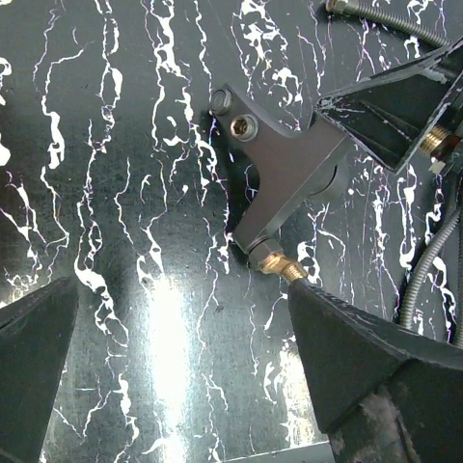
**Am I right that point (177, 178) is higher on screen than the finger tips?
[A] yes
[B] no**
A

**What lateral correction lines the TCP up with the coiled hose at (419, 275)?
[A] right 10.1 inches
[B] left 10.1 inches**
A

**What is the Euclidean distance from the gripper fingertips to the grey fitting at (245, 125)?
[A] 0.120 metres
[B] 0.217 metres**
B

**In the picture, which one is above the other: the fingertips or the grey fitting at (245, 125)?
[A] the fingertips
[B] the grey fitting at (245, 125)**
B

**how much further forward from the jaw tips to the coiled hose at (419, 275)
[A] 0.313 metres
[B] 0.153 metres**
B

